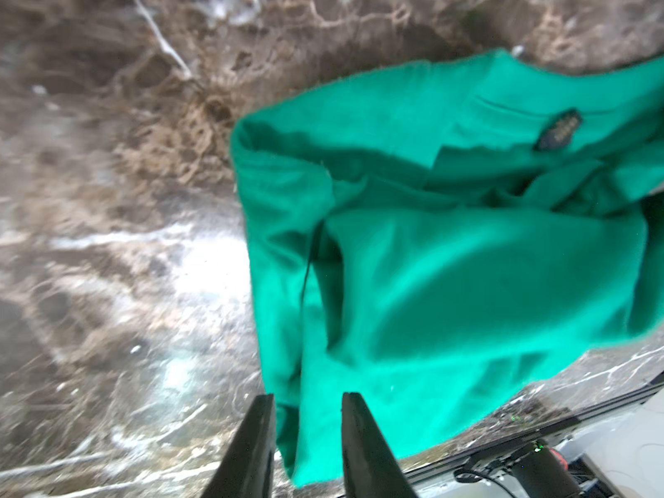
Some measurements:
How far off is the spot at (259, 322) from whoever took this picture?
0.132 m
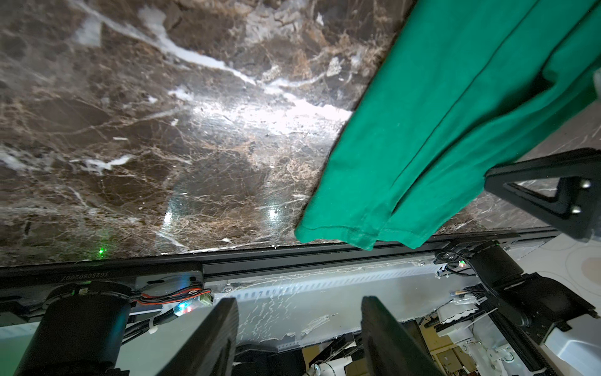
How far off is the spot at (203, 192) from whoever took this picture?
0.174 m
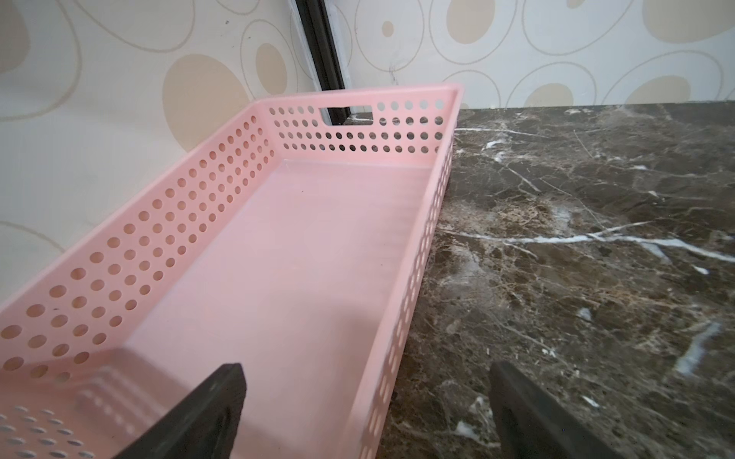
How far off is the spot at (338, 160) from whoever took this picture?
0.327 m
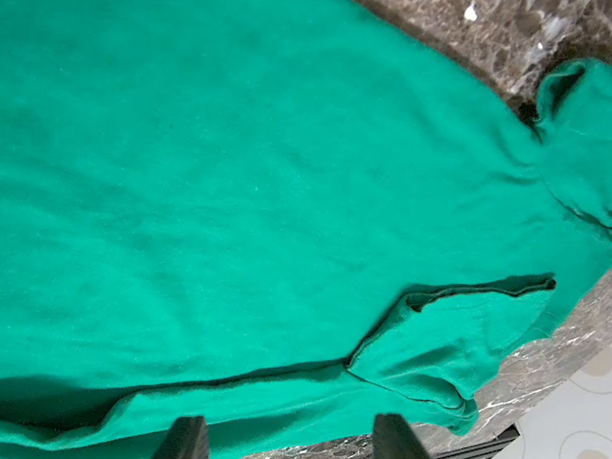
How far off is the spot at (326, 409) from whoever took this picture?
0.351 m
